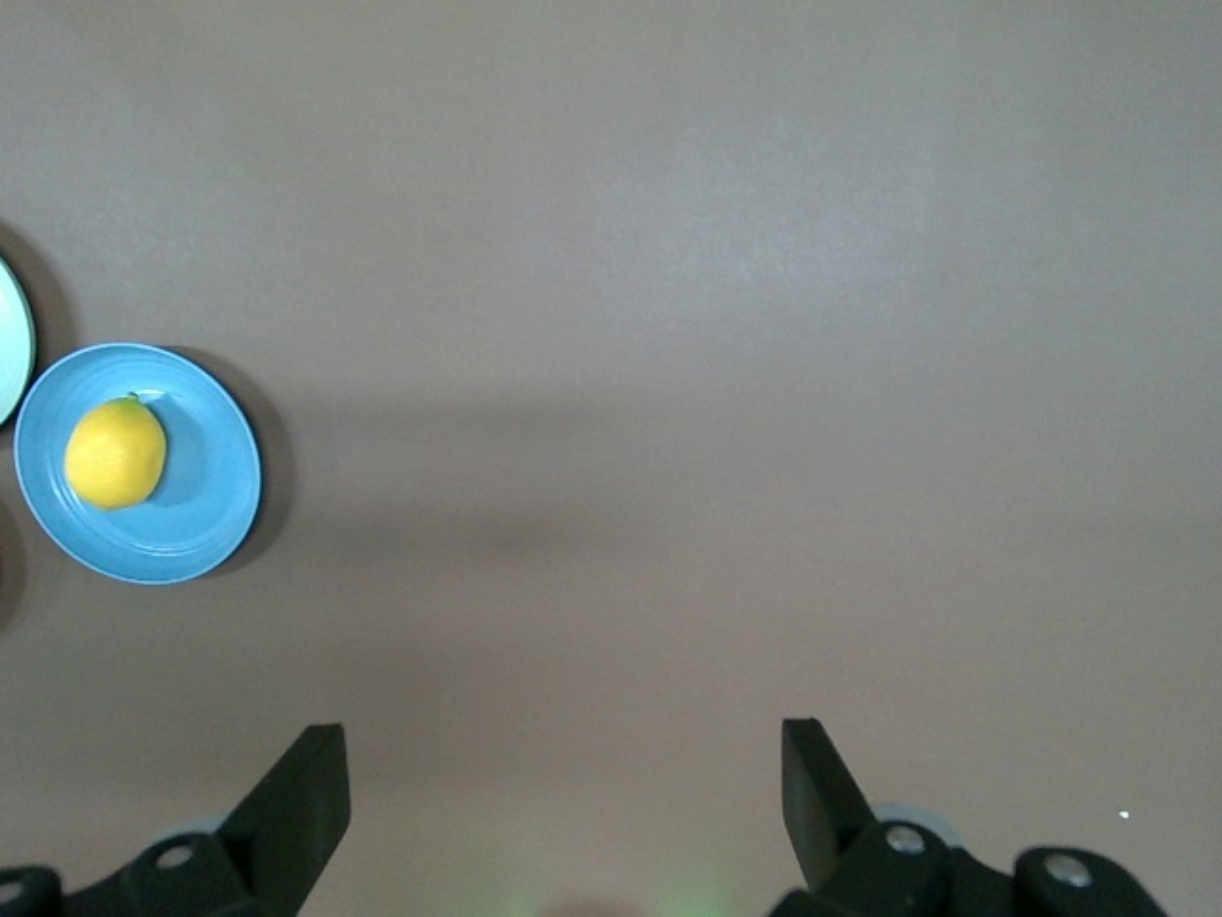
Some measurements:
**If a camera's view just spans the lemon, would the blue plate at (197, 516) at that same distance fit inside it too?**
No.

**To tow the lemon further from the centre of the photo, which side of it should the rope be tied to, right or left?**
Left.

